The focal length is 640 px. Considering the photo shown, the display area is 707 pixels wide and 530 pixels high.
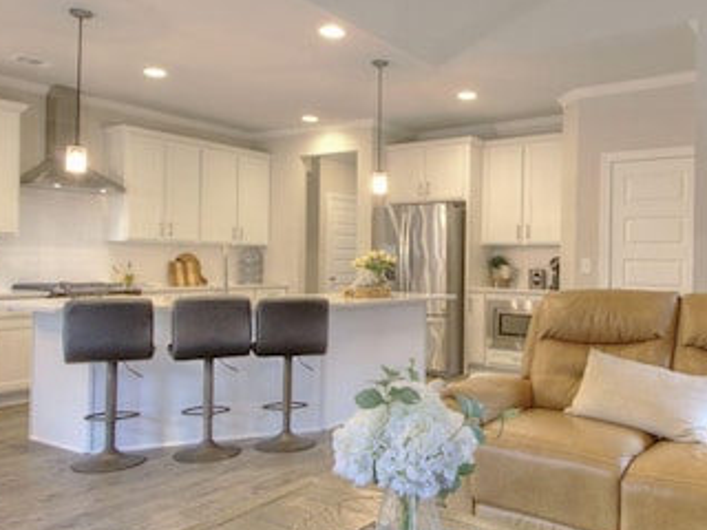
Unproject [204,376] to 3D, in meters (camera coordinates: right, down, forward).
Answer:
(-0.88, 0.69, 4.20)

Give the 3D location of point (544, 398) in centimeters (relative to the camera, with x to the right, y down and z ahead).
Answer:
(92, 64, 293)

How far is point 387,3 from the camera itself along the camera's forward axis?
3838 millimetres

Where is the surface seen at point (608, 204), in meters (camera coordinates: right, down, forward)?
(2.06, -0.49, 4.85)

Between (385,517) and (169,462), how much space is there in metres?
2.90

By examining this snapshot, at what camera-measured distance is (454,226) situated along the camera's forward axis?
6209 mm

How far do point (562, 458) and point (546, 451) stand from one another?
0.07 m

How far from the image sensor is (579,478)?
2.22 metres

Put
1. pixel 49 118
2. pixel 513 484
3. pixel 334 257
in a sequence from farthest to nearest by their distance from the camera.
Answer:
pixel 334 257, pixel 49 118, pixel 513 484

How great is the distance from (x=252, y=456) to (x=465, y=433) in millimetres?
2941

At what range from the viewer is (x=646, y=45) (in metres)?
3.93

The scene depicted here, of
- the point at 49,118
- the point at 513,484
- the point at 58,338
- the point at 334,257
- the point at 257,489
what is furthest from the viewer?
the point at 334,257

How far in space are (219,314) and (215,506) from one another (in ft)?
3.65

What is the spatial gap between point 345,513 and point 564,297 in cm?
180

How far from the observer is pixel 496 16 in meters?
4.20

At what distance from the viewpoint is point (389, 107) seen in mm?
6035

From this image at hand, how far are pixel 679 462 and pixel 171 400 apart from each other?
10.5 feet

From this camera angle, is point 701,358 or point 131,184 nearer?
point 701,358

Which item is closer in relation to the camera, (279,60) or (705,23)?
(705,23)

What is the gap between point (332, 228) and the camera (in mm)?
7496

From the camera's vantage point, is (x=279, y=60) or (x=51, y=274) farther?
(x=51, y=274)

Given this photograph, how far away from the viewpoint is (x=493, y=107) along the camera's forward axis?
5811 mm

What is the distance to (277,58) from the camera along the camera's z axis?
4720 millimetres
